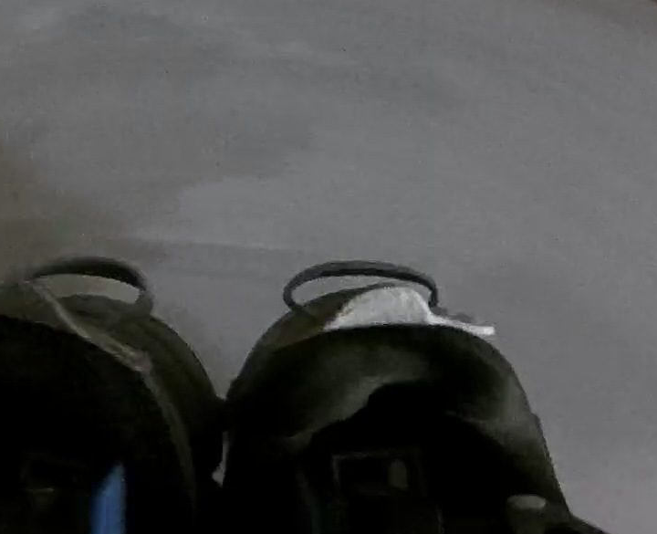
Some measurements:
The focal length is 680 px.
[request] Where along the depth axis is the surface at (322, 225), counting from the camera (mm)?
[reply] 281 mm
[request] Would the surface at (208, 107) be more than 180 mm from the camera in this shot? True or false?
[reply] True
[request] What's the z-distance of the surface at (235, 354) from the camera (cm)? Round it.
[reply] 24 cm
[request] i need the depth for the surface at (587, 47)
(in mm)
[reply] 386 mm
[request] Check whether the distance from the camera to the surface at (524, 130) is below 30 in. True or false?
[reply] True
